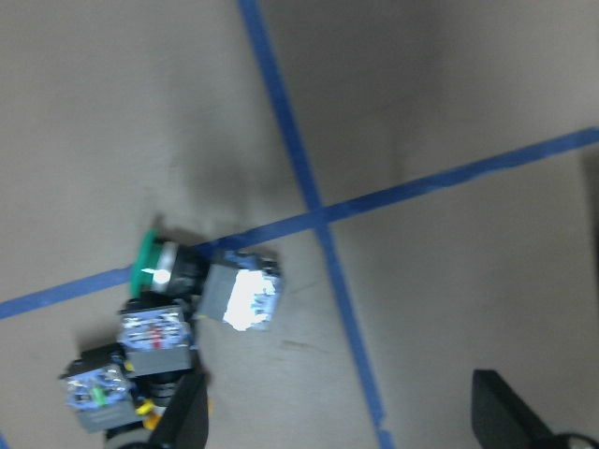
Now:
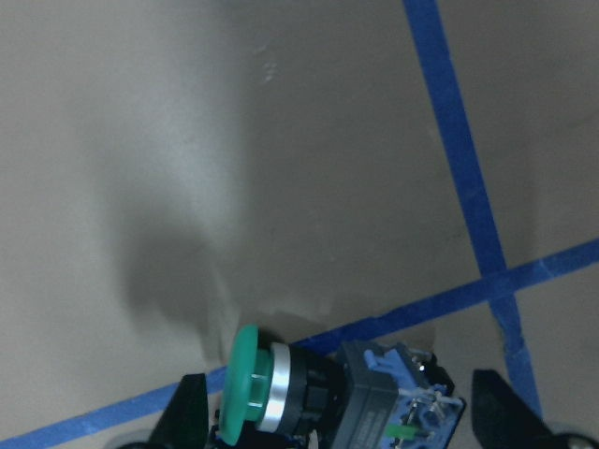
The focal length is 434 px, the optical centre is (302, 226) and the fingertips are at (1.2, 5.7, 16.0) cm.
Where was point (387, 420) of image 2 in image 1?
[233, 287]
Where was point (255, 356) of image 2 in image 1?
[151, 245]
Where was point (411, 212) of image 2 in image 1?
[260, 165]
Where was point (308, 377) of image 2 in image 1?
[185, 258]
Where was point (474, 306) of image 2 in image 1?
[303, 231]
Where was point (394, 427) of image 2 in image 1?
[238, 292]
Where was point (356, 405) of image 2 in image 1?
[213, 276]
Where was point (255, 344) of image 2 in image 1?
[152, 239]
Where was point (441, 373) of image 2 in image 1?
[278, 270]
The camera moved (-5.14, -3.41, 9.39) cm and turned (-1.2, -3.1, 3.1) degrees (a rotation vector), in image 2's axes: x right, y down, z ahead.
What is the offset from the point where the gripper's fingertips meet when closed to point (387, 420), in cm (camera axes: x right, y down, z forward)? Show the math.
In image 1: (233, 287)
Lens distortion: small
With the camera's turn undone = (233, 287) rotated by (1.2, 3.1, -3.1) degrees = (260, 280)
Disparity in y = 280 - 420 = -140 px
Pixels from centre = 280 - 226 = 54 px
Depth = (focal length * move down - pixels from centre * move ahead) / disparity = (434 * (-3.41) - 54 * 9.39) / (-140) = (-1479.94 - 507.06) / (-140) = -1987 / (-140) = 14.2 cm
Right of the camera = (x - centre x) * depth / focal length = (387 - 302) * 14.2 / 434 = 2.8 cm
Down from the camera = (y - centre y) * depth / focal length = (420 - 226) * 14.2 / 434 = 6.3 cm
Offset = (right, down, depth) - fingertips = (2.8, 6.3, 14.2) - (1.2, 5.7, 16.0) = (1.6, 0.6, -1.8) cm
Between the fingers? yes
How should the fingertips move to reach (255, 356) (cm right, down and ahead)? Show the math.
In image 1: (151, 245)
Lens distortion: small
With the camera's turn undone = (151, 245) rotated by (1.2, 3.1, -3.1) degrees = (178, 243)
Disparity in y = 243 - 356 = -113 px
Pixels from centre = 243 - 226 = 17 px
Depth = (focal length * move down - pixels from centre * move ahead) / disparity = (434 * (-3.41) - 17 * 9.39) / (-113) = (-1479.94 - 159.63) / (-113) = -1639.57 / (-113) = 14.5 cm
Right of the camera = (x - centre x) * depth / focal length = (255 - 302) * 14.5 / 434 = -1.6 cm
Down from the camera = (y - centre y) * depth / focal length = (356 - 226) * 14.5 / 434 = 4.3 cm
Offset = (right, down, depth) - fingertips = (-1.6, 4.3, 14.5) - (1.2, 5.7, 16.0) = (-2.8, -1.4, -1.5) cm
Between the fingers? maybe
